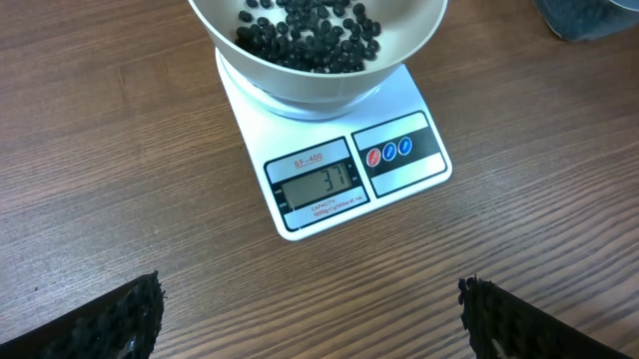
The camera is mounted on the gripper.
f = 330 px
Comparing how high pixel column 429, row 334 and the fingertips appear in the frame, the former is lower.
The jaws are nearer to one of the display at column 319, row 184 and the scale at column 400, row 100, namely the display.
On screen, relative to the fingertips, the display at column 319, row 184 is higher.
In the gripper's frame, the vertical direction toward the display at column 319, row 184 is down.
